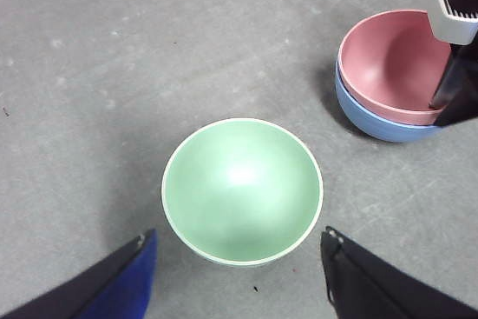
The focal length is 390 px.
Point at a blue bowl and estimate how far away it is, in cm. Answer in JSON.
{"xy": [376, 126], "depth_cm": 41.8}
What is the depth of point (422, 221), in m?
0.42
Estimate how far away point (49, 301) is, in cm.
8.5
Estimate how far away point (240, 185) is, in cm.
43.9
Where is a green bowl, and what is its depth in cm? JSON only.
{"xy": [242, 182], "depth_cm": 43.9}
